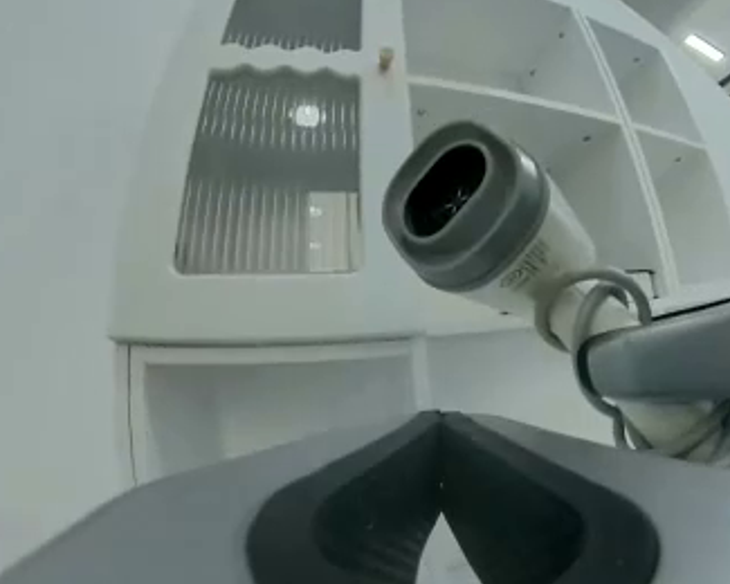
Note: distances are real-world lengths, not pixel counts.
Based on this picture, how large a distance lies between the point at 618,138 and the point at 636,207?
0.131 meters

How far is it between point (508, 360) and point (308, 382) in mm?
354

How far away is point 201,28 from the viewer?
1.162 ft

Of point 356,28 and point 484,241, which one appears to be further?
point 356,28

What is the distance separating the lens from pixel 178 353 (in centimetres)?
31.1

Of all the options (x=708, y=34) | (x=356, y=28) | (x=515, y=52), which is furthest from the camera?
(x=708, y=34)

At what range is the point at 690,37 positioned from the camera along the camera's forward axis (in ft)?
7.937

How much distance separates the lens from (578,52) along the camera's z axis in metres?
0.487

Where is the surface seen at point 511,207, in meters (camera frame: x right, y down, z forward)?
(0.047, -0.027, 0.101)

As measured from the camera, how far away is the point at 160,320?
0.978ft

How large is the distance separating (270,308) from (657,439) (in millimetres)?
292

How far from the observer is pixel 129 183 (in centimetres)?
31.4

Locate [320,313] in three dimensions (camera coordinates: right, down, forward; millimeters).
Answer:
(-41, 20, 314)

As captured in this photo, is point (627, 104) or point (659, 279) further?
point (627, 104)

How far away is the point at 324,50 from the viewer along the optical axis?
14.43 inches

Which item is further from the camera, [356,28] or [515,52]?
[515,52]

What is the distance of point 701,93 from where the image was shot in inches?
34.13

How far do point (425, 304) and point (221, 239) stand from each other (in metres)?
0.207

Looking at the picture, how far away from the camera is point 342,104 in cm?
35.8

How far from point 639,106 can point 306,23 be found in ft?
2.643

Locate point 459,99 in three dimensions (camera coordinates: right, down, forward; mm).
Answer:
(124, -269, 413)

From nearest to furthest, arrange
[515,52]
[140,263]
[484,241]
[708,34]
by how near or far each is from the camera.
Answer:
[484,241], [140,263], [515,52], [708,34]

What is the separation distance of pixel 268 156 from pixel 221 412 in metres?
0.386
